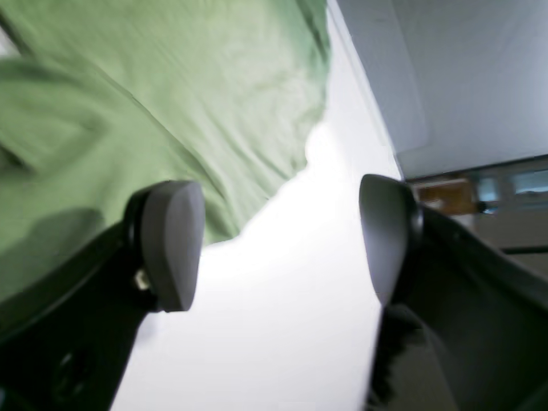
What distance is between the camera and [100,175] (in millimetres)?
218

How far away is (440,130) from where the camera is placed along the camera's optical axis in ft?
2.796

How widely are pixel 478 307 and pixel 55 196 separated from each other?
8.69 inches

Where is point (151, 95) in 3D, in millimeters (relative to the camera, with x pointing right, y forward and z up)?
(-102, 263, 92)

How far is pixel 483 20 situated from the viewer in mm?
668

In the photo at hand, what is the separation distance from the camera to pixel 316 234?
0.456 metres

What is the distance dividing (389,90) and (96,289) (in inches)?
35.40

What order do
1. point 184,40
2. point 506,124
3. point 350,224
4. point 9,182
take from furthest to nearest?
point 506,124 → point 350,224 → point 184,40 → point 9,182

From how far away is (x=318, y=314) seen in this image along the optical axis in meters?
0.444

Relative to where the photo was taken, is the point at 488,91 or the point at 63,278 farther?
the point at 488,91

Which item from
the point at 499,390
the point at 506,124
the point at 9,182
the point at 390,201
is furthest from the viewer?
the point at 506,124

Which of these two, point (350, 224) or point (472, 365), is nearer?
point (472, 365)

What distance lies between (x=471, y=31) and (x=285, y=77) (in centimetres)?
53.0

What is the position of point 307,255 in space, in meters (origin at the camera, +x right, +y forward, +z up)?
(0.047, 0.433, -0.069)

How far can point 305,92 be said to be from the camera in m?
0.485

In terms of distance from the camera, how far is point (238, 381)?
307 mm

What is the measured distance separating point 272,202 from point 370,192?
0.277 meters

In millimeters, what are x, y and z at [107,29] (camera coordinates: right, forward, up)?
(-129, 243, 136)

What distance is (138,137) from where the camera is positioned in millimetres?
247

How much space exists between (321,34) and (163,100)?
410 mm

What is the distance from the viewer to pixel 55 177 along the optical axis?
7.66 inches

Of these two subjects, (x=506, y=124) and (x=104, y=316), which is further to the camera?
(x=506, y=124)

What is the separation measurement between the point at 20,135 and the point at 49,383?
180 mm
